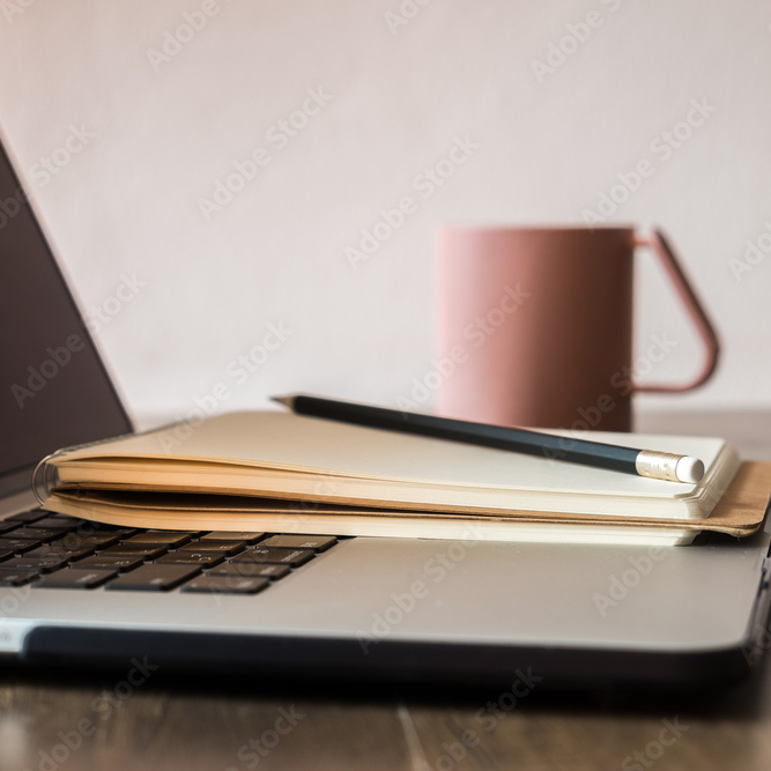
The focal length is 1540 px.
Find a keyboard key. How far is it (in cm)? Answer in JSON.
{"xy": [154, 578], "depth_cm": 33.2}
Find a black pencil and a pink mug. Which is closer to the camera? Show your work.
Black pencil: at (504, 439), depth ≈ 42.6 cm
Pink mug: at (547, 324), depth ≈ 54.1 cm
Depths: 42.6 < 54.1
Answer: black pencil
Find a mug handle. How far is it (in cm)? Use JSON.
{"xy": [692, 312], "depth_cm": 56.0}
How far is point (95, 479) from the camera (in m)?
0.399
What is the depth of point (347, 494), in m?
0.384
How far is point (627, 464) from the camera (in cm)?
38.8
